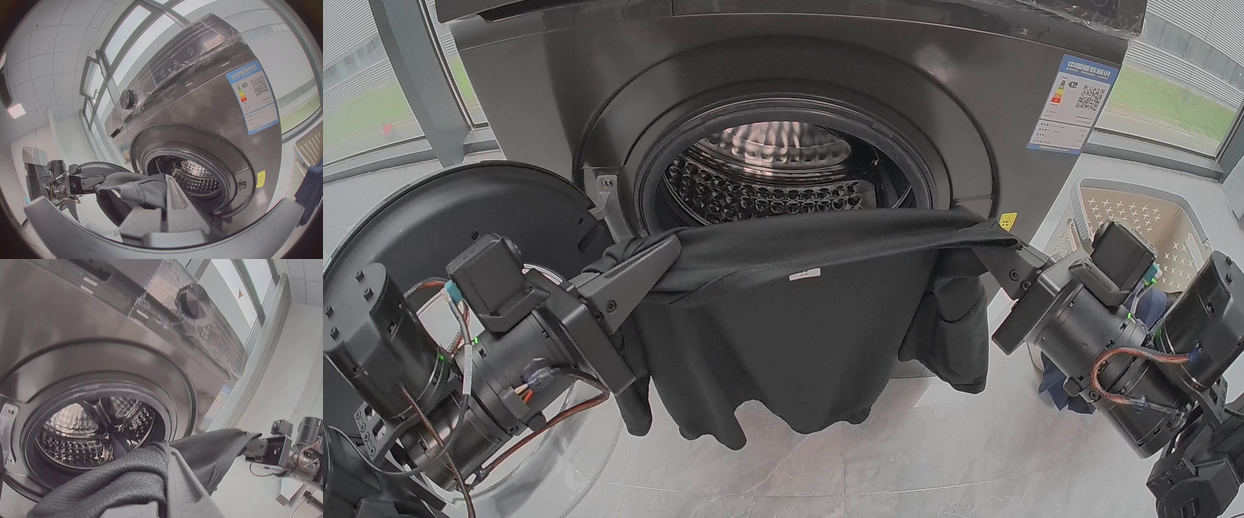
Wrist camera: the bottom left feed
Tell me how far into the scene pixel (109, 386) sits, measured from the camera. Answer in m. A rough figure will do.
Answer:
About 0.21 m.
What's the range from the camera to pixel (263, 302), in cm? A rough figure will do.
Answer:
About 164 cm.
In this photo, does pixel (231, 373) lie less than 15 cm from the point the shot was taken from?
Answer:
No.
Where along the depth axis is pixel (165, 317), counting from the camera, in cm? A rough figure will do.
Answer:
About 19 cm.
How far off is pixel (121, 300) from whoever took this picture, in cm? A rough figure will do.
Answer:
About 15 cm.
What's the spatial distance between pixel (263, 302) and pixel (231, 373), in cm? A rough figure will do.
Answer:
About 221 cm.
